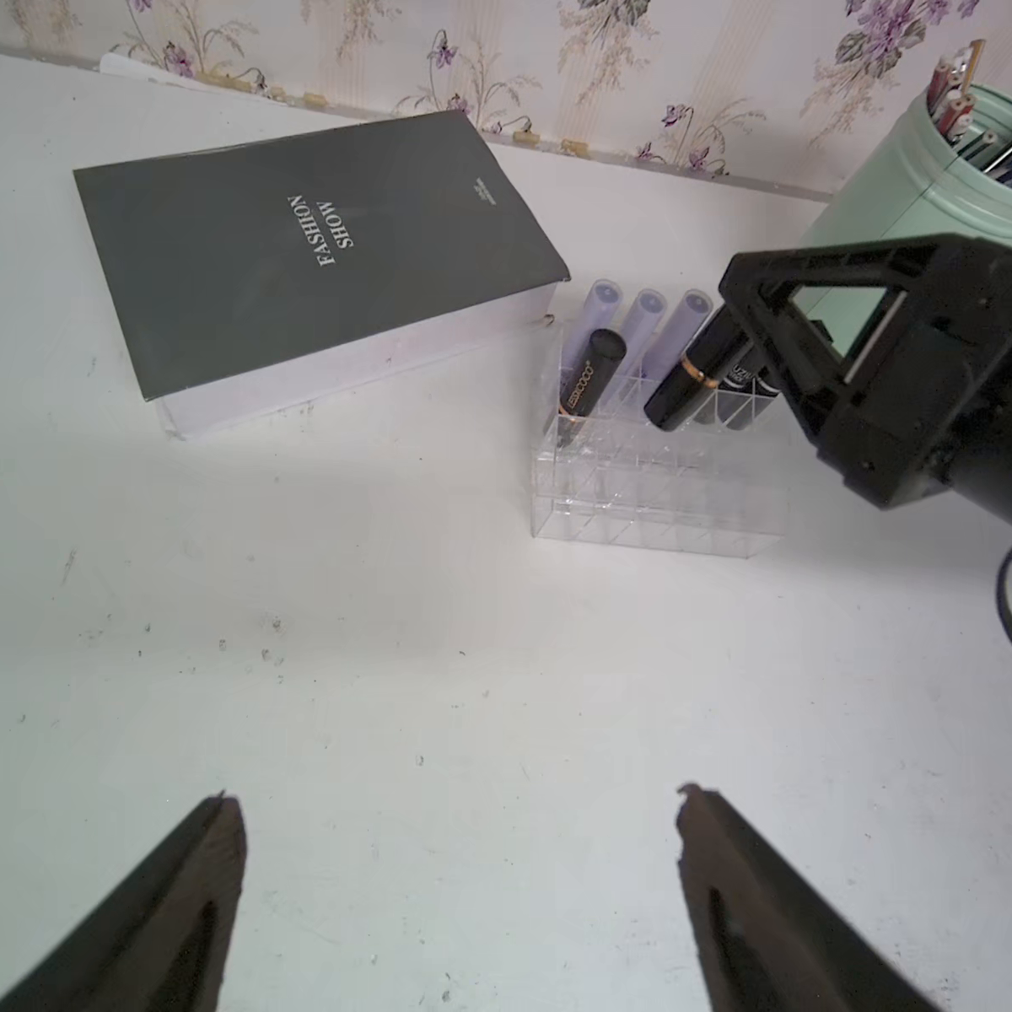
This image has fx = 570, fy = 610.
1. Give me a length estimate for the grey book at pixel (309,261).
10.5 inches
